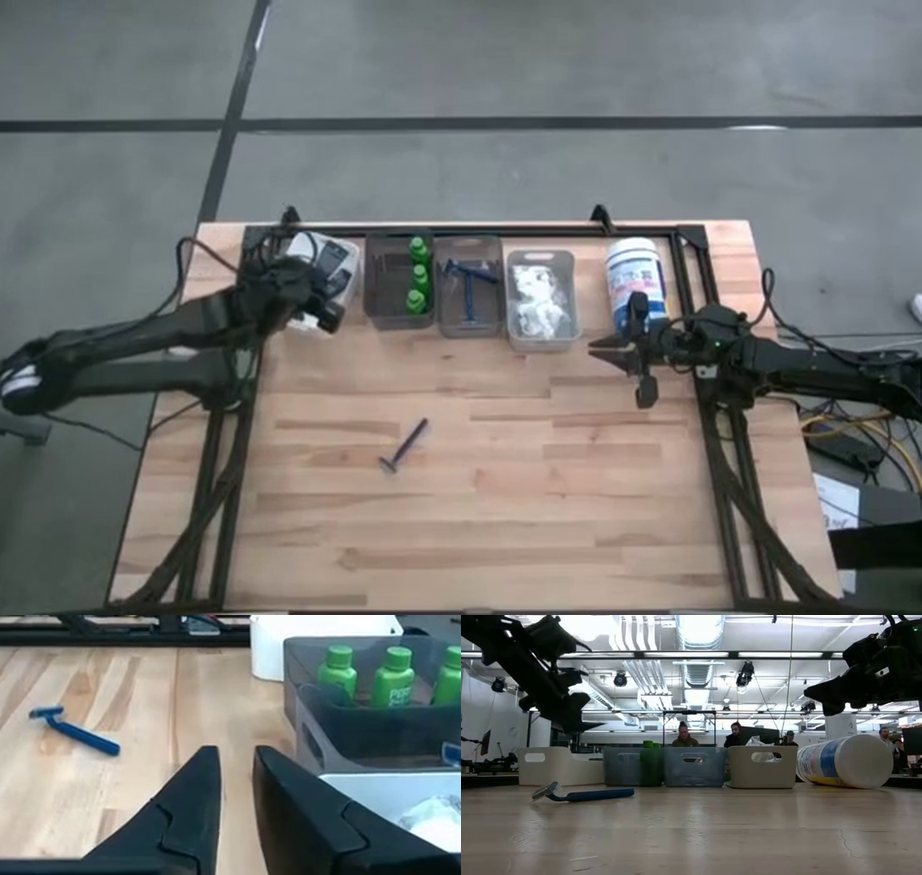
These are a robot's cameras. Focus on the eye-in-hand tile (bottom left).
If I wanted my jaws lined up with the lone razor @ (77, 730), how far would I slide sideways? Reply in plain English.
The left/right displacement of the lone razor @ (77, 730) relative to the tool tip is 5.6 inches left.

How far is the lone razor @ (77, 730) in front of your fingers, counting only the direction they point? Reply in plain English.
Along the gripper's pointing direction, the lone razor @ (77, 730) lies ahead of the fingertips by 12.6 inches.

